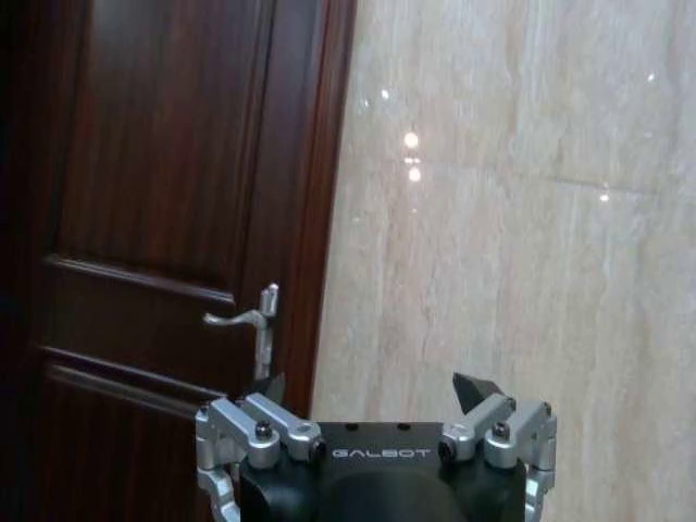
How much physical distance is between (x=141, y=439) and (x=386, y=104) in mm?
636

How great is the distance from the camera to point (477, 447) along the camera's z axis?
128 mm

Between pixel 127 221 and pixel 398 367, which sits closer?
pixel 398 367

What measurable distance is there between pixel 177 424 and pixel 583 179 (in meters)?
0.726

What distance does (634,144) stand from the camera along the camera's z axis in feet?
1.497

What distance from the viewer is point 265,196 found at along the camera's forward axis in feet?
2.118

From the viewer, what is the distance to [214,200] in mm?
664

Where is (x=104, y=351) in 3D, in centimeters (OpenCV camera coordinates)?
(-48.3, 12.6, 68.5)

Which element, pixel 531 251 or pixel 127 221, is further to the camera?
pixel 127 221

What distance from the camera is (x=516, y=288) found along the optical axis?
472mm

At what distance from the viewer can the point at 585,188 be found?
46.3 centimetres

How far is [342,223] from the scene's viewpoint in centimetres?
52.0

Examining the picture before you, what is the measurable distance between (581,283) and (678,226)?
12.5 centimetres

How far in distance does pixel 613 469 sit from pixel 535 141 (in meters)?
0.331

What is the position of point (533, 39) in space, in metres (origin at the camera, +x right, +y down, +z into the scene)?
(0.253, -0.236, 0.486)

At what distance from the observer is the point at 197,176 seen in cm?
67.3

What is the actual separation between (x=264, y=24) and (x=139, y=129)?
0.972 feet

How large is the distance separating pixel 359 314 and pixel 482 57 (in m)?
0.325

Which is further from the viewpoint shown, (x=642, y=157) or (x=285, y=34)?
(x=285, y=34)

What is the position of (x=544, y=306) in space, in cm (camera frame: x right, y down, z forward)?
(25.6, 4.0, 46.4)

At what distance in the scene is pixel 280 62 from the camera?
65.3cm
